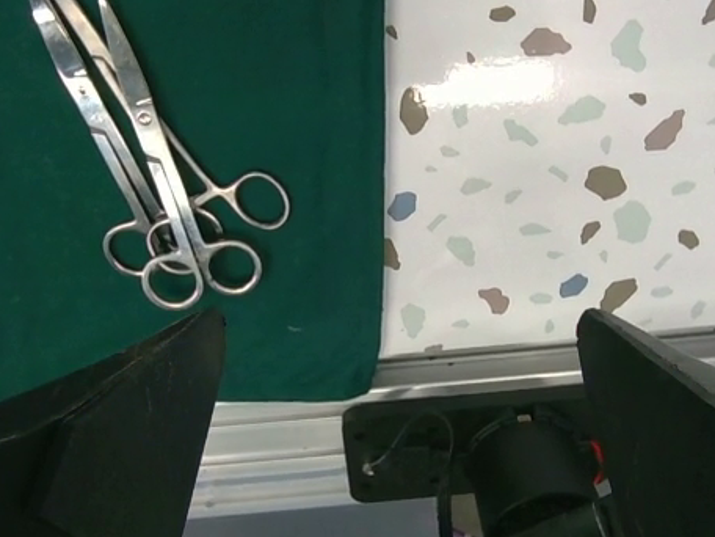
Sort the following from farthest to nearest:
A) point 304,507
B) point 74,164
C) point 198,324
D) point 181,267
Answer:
point 304,507, point 181,267, point 74,164, point 198,324

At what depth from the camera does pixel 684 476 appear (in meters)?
0.09

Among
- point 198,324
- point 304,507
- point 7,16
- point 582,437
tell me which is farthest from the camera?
point 304,507

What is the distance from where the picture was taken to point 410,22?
24.6cm

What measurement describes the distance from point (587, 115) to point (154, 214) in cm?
19.8

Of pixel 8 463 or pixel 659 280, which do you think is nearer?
pixel 8 463

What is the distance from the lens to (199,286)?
29.6 centimetres

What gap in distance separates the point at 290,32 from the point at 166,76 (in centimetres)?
5.4

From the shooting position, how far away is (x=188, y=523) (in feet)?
1.27

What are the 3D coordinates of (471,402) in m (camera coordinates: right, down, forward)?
(0.064, 0.075, 0.344)

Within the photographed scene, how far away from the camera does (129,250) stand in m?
0.29

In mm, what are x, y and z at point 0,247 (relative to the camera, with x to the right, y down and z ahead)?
(-162, -10, 291)

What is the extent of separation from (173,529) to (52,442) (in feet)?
0.16

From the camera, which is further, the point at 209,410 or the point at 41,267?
the point at 41,267

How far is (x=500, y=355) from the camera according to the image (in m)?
0.33

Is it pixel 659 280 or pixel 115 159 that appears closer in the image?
pixel 115 159

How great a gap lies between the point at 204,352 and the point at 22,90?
181 millimetres

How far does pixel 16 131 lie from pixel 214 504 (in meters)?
0.23

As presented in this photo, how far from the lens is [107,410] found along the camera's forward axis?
9.5 centimetres

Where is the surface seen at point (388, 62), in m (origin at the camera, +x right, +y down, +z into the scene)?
(0.013, -0.086, 0.254)

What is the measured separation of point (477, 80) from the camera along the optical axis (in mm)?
258

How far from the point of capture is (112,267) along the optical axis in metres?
0.30

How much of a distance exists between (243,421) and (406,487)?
0.10 metres
